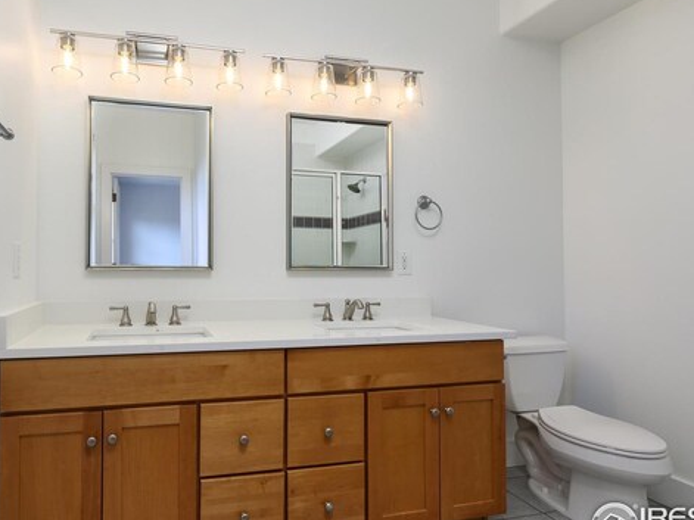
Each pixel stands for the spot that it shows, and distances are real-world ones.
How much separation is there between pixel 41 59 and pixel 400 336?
1800mm

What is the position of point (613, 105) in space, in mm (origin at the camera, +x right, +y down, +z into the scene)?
(1290, -754, 2529)

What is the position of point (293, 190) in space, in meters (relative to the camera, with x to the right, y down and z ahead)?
(-0.25, -0.32, 2.25)

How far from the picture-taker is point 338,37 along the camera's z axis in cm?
235

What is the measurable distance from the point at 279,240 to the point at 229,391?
83cm

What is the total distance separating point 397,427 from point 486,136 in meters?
1.61

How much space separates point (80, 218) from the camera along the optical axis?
193cm

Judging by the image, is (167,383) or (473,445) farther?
(473,445)

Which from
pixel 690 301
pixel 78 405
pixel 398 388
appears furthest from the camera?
pixel 690 301

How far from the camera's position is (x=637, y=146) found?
95.4 inches

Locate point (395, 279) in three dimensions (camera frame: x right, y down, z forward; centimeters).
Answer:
(23, 9, 242)

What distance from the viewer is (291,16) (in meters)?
2.26

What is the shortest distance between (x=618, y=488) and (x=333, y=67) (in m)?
2.10

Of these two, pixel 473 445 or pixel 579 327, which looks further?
pixel 579 327

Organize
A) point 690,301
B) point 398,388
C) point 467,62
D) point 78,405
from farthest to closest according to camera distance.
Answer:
point 467,62 > point 690,301 > point 398,388 > point 78,405

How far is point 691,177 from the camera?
2197mm

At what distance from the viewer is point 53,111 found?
1.90 metres

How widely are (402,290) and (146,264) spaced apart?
1205 mm

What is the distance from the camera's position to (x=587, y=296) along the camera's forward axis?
2672mm

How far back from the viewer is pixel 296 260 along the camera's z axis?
224 centimetres

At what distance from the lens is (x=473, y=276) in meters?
2.58

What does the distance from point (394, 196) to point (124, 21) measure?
1430 millimetres

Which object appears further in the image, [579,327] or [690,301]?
[579,327]
